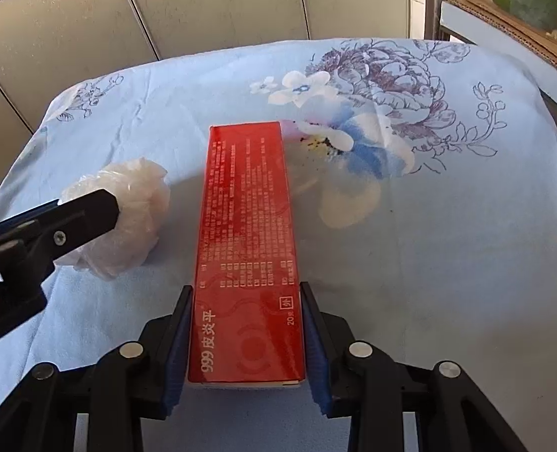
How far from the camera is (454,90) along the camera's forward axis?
7.58 inches

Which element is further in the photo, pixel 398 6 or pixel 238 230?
pixel 398 6

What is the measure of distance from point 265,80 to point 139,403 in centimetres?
23.8

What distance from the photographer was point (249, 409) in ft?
0.359

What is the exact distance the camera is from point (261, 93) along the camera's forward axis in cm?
22.3

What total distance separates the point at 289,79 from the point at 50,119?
26.0 centimetres

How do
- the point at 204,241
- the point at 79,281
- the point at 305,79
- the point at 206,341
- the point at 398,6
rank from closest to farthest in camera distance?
the point at 206,341 < the point at 204,241 < the point at 79,281 < the point at 305,79 < the point at 398,6

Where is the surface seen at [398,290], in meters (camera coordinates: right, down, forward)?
(0.054, 0.029, 0.129)

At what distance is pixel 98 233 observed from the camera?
0.112 metres

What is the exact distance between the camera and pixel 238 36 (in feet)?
2.132

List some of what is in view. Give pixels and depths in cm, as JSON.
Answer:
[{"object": "plastic ball", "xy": [129, 218], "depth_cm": 12.7}]

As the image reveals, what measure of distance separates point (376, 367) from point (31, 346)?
18.8 cm

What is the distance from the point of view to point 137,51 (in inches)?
22.70

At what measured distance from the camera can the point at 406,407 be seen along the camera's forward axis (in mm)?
69

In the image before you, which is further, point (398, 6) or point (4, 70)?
point (398, 6)

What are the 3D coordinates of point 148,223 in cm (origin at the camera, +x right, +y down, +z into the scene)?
(-6.1, -0.1, 13.5)

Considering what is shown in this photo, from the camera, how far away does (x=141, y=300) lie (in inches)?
5.62

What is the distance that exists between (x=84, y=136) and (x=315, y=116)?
21.2 cm
